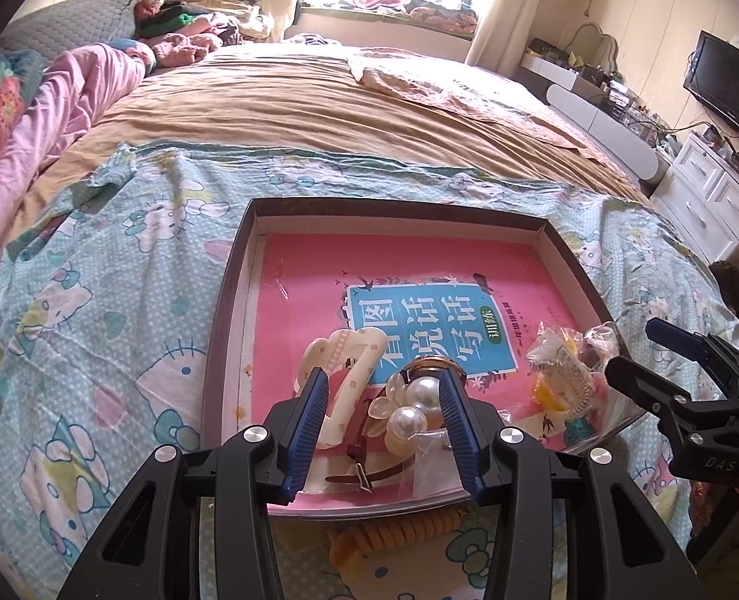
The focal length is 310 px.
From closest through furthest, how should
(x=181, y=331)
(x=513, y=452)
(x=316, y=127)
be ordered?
(x=513, y=452)
(x=181, y=331)
(x=316, y=127)

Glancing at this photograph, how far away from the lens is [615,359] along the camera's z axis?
123mm

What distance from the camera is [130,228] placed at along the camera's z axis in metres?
0.250

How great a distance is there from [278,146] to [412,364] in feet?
1.132

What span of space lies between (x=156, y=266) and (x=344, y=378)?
0.630 ft

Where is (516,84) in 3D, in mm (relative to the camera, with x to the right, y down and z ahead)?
(750, -1128, 1199)

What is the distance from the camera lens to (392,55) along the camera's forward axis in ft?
3.466

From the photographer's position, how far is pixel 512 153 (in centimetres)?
48.6

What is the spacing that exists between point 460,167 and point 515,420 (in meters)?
0.335

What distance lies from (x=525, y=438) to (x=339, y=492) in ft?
0.369

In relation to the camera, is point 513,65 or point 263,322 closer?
point 263,322

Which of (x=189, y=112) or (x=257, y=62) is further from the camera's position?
(x=257, y=62)

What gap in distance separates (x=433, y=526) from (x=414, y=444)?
50mm

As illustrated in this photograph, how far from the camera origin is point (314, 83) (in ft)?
1.989

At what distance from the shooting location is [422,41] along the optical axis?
189.2cm

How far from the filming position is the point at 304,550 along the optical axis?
122 mm

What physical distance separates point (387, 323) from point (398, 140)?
34.4cm

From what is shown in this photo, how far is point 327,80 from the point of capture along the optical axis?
2.107 feet

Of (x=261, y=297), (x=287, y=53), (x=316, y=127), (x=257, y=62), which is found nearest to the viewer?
(x=261, y=297)

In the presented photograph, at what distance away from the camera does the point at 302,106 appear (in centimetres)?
48.3

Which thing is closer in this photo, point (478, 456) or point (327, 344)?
point (478, 456)

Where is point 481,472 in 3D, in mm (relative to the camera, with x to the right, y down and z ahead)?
(28, 45, 68)

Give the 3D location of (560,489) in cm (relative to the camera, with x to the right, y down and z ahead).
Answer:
(5.1, 5.1, 6.0)
